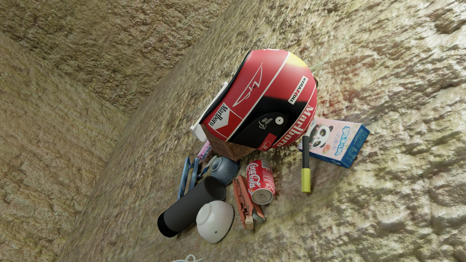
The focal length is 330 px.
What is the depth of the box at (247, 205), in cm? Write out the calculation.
Endpoints: (232, 181), (253, 228)
Actual span ≈ 12.9 cm
Span in the image = √((253 - 232)² + (228 - 181)²) = 51 px
Distance from the camera = focal length × actual span / span in the image = 330 × 12.9 / 51 = 83.5 cm
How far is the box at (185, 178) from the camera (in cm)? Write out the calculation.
Endpoints: (188, 156), (179, 199)
Actual span ≈ 15.5 cm
Span in the image = √((188 - 179)² + (199 - 156)²) = 44 px
Distance from the camera = focal length × actual span / span in the image = 330 × 15.5 / 44 = 116.2 cm
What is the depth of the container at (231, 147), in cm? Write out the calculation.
Endpoints: (200, 125), (253, 151)
Actual span ≈ 17.9 cm
Span in the image = √((253 - 200)² + (151 - 125)²) = 59 px
Distance from the camera = focal length × actual span / span in the image = 330 × 17.9 / 59 = 100.1 cm
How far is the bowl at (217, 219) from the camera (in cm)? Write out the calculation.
Endpoints: (214, 200), (214, 243)
Actual span ≈ 11.5 cm
Span in the image = 243 - 200 = 43 px
Distance from the camera = focal length × actual span / span in the image = 330 × 11.5 / 43 = 88.3 cm
